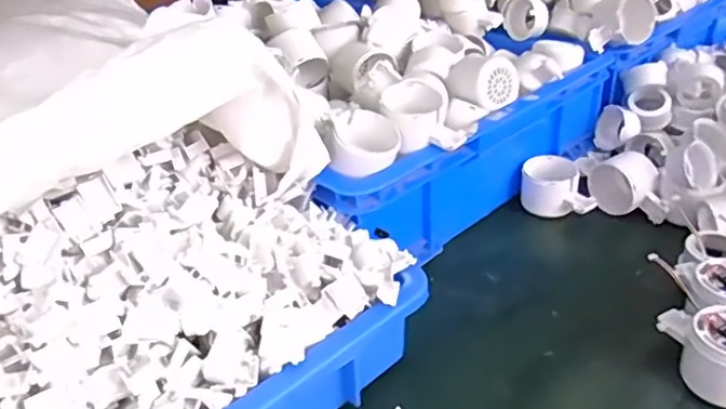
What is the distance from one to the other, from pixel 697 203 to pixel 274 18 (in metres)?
0.50

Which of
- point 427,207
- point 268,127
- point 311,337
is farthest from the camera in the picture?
point 427,207

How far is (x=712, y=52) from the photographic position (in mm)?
863

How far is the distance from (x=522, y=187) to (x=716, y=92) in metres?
0.30

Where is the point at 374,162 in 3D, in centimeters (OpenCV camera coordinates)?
(1.0, -3.6, 53.7)

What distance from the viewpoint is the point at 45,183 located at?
1.146 feet

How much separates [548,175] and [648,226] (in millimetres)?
118

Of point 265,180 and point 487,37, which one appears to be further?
point 487,37

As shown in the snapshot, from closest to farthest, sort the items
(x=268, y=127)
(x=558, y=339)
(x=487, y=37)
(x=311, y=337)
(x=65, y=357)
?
(x=65, y=357), (x=311, y=337), (x=268, y=127), (x=558, y=339), (x=487, y=37)

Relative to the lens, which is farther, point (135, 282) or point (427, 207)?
point (427, 207)

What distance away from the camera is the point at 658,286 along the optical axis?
575 mm

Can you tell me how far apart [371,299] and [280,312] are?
0.07 metres

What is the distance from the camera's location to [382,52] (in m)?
0.68

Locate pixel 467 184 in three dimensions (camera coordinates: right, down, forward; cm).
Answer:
(10.2, -2.0, 62.0)

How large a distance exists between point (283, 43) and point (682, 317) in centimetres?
46.4

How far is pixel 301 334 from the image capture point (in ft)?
1.38

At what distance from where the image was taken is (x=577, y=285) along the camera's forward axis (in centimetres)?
58.6

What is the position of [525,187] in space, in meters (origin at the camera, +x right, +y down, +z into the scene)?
(0.175, -0.018, 0.678)

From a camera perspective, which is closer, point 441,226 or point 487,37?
point 441,226

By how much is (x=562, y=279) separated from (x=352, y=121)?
246 mm

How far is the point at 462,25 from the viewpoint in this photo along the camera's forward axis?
823 millimetres

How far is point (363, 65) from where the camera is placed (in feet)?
2.19

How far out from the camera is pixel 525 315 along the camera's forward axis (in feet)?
1.81
